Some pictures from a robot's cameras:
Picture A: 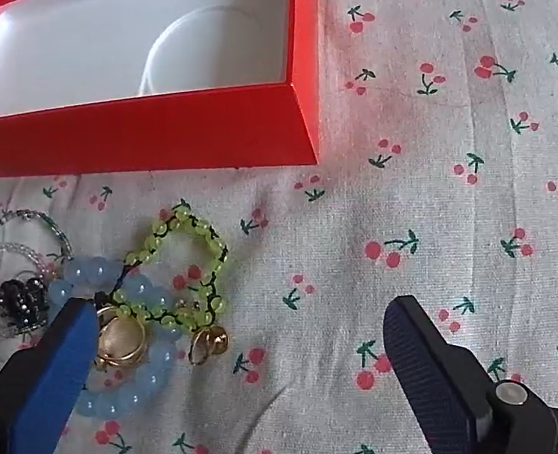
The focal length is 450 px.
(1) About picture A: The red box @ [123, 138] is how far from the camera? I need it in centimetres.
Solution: Around 16.2 centimetres
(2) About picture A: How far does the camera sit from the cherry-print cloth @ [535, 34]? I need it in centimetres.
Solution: Around 16.7 centimetres
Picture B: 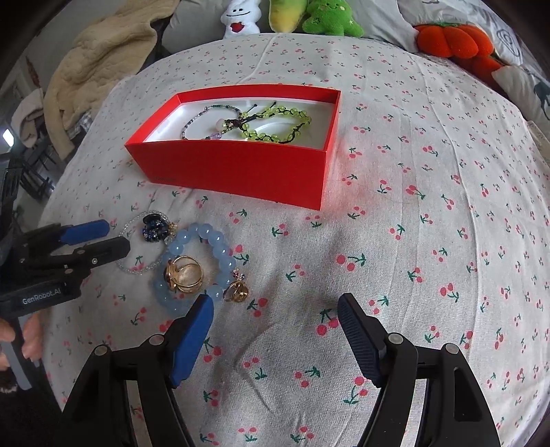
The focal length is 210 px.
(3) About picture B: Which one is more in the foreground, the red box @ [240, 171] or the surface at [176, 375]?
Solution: The surface at [176, 375]
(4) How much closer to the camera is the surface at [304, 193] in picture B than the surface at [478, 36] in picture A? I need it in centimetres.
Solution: 3.3 centimetres
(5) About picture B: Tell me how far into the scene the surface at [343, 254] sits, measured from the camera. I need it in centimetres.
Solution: Around 13.3 centimetres
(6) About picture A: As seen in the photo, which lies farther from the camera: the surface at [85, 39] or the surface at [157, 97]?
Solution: The surface at [85, 39]
